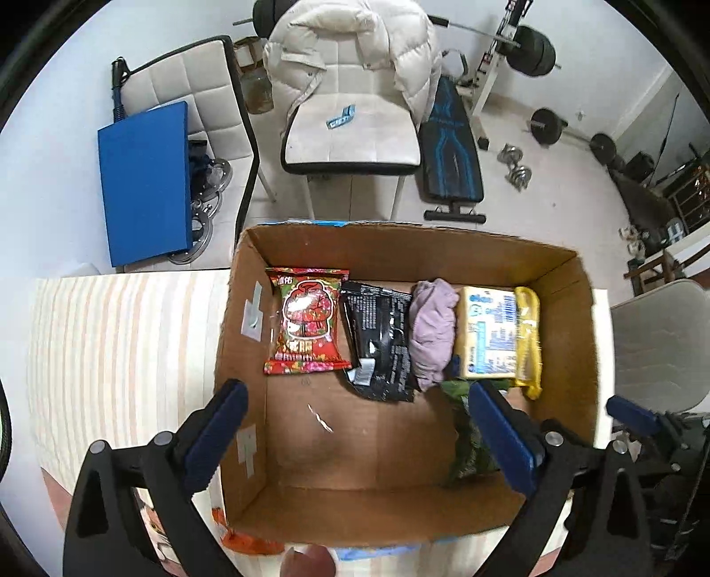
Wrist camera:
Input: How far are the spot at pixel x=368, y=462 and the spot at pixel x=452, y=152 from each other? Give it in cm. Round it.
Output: 118
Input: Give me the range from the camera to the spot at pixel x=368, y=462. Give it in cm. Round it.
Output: 24
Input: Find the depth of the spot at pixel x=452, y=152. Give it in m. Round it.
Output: 1.01
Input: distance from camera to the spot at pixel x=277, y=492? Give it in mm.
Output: 208
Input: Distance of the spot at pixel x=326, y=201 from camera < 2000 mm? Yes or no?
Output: Yes.
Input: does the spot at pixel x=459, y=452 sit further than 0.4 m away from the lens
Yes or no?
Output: No.
